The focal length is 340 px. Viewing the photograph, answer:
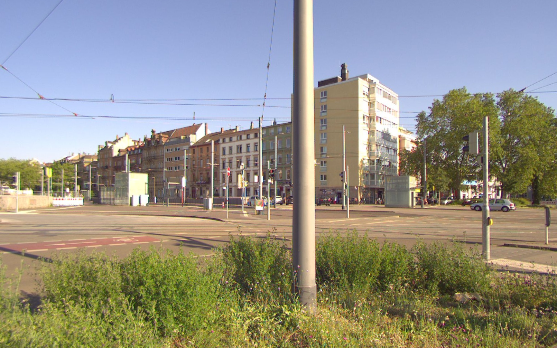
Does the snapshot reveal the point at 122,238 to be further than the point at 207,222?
No

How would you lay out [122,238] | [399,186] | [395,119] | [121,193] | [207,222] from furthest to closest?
1. [395,119]
2. [399,186]
3. [121,193]
4. [207,222]
5. [122,238]

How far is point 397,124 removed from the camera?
8138 centimetres

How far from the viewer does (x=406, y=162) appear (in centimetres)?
6336

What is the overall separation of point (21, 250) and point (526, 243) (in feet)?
47.5

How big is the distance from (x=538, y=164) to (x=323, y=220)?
60.0m

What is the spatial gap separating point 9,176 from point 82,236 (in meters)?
24.2

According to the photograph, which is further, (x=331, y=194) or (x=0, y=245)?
(x=331, y=194)

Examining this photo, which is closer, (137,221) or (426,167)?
(137,221)

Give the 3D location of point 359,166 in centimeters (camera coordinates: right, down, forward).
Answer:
(1517, -129, 6524)

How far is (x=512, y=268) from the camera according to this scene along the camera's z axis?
736cm

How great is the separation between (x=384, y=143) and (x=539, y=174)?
26348 mm

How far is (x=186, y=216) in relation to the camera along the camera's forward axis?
69.8 ft

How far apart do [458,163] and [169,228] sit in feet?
190

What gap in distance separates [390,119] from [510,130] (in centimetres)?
2151

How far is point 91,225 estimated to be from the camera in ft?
51.0

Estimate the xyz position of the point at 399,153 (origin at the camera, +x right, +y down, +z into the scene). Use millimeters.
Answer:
(22431, -3660, 64960)

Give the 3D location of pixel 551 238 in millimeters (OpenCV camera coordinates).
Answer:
(9543, 2187, 12372)

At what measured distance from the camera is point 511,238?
12.3m

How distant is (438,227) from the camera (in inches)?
628

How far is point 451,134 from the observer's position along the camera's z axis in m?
60.7

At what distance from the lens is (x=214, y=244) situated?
33.1ft

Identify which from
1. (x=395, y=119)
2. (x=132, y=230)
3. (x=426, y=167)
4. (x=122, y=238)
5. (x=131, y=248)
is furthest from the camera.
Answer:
(x=395, y=119)
